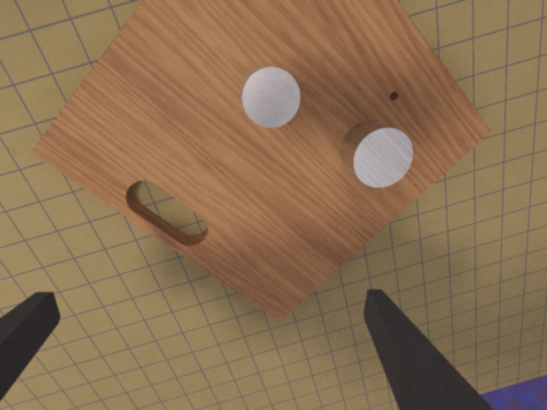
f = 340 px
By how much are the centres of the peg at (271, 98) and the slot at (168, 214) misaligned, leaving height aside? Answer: 3 inches
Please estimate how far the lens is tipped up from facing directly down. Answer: 24°
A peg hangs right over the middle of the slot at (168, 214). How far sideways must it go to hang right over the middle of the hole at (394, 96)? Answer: 5 inches
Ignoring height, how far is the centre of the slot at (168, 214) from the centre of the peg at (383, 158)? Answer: 5 inches
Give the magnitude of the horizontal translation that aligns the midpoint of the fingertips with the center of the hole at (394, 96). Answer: 4 inches
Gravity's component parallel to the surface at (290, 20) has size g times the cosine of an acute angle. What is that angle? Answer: 90°
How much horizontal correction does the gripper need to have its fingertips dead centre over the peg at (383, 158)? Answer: 3 inches
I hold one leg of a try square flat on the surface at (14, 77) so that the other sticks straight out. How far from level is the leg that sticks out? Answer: 90°
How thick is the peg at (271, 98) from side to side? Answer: 1 inch
